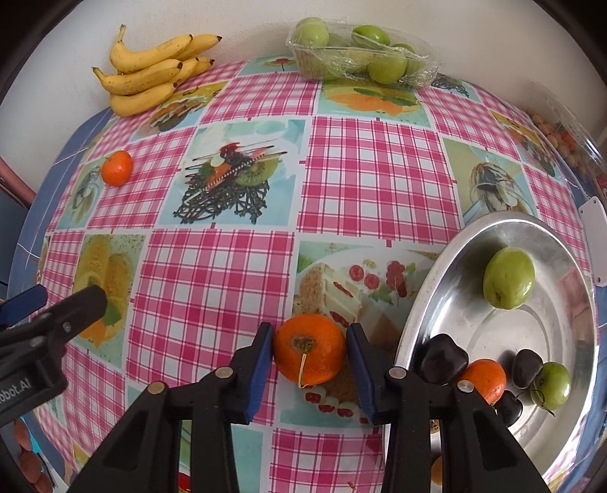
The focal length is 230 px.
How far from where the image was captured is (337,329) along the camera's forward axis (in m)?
0.109

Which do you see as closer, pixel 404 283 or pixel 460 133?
pixel 404 283

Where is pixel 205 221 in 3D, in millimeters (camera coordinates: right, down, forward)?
(-77, -34, 159)

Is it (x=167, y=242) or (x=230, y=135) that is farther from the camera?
(x=230, y=135)

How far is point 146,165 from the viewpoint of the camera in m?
0.188

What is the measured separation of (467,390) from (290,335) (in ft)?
0.262

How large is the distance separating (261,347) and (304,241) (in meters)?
0.077

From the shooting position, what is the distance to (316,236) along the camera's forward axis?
0.150 meters

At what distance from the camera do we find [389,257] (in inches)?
5.61

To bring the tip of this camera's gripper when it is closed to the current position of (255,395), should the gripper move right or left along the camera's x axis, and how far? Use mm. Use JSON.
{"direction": "left", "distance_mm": 20}

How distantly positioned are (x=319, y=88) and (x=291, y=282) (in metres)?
0.220

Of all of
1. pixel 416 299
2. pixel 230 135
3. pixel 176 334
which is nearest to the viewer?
pixel 416 299

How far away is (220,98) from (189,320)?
0.839 ft

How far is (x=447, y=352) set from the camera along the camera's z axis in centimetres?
10.2

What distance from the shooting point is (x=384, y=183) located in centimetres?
16.0

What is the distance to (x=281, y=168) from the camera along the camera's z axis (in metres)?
0.169

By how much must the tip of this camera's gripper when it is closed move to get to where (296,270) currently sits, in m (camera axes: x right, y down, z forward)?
(-0.008, -0.035, 0.015)

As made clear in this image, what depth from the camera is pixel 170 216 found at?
16.4 cm

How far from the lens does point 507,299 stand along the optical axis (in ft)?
0.335

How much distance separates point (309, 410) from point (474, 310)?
0.407 ft

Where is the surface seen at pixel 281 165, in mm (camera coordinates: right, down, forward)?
(-21, -79, 170)

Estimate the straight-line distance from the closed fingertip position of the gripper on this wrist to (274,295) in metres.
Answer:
0.031

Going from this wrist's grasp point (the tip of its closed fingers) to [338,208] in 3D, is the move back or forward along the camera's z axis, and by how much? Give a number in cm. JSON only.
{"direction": "forward", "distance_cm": 2.7}

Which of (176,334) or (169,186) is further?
(169,186)

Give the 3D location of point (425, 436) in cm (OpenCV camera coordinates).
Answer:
(3.2, 4.7, 4.6)

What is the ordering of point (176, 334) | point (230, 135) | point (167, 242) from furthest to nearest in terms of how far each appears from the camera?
point (230, 135), point (167, 242), point (176, 334)

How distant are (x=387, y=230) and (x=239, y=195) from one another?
11.0 centimetres
